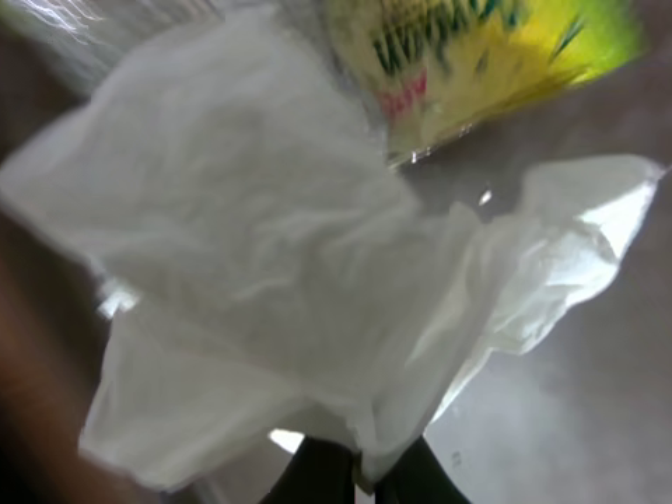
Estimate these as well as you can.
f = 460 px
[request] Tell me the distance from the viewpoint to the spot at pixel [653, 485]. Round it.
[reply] 17 cm
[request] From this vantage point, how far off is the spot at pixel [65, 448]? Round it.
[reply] 16 cm
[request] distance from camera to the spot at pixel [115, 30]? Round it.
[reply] 13 cm
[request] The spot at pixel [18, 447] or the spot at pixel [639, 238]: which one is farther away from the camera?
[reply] The spot at pixel [18, 447]
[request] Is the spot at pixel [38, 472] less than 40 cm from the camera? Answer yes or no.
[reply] Yes
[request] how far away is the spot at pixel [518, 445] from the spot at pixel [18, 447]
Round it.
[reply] 18 cm
